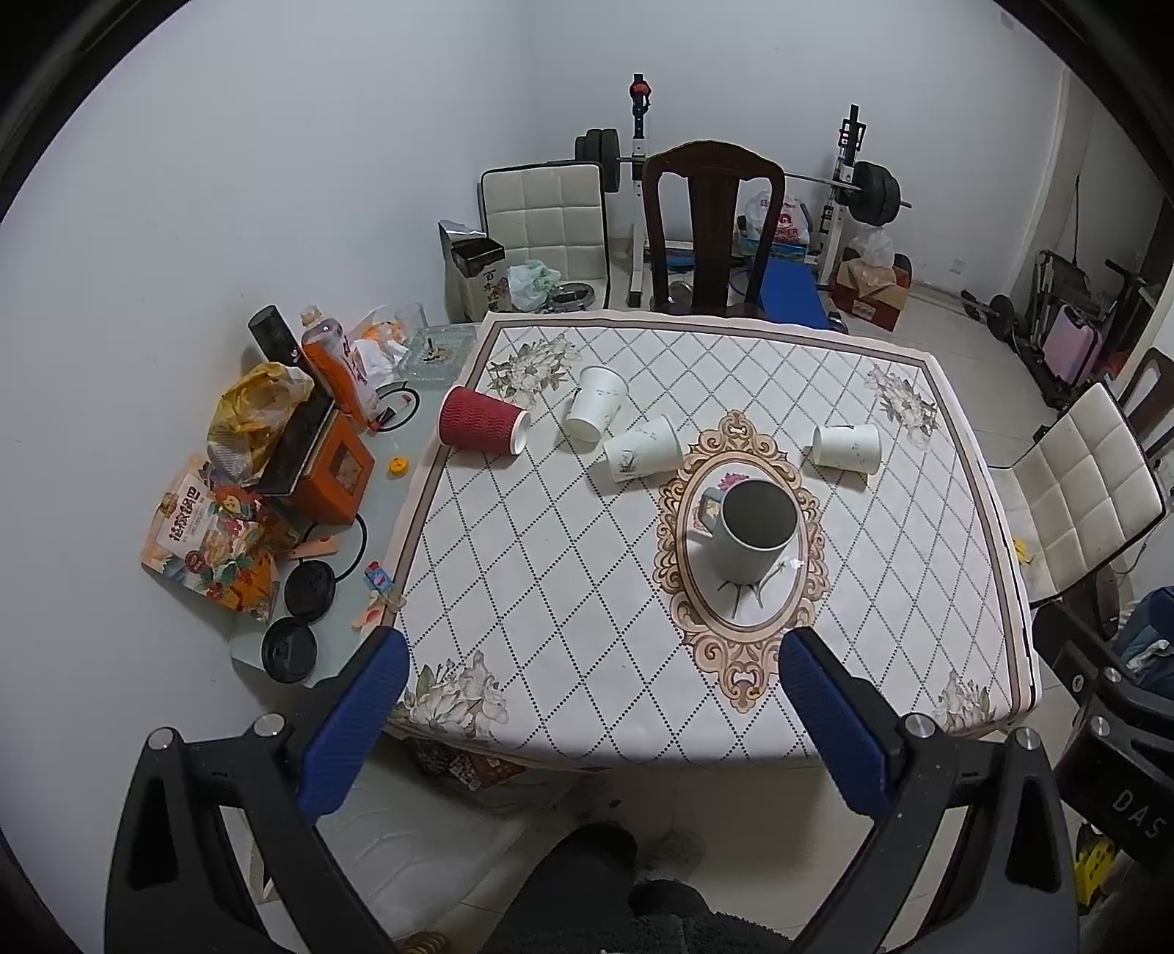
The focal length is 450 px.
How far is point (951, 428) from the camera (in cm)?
59.6
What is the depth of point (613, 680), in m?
0.447
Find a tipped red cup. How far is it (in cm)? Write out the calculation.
Pixel: (483, 428)
Edges: (474, 451), (492, 397)
Span in the image = √((492 − 474)² + (451 − 397)²) = 57 px
Actual span ≈ 7.6 cm
Depth = focal length × actual span ÷ span in the image = 450 × 7.6 ÷ 57 = 60.0 cm
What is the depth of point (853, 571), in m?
0.486
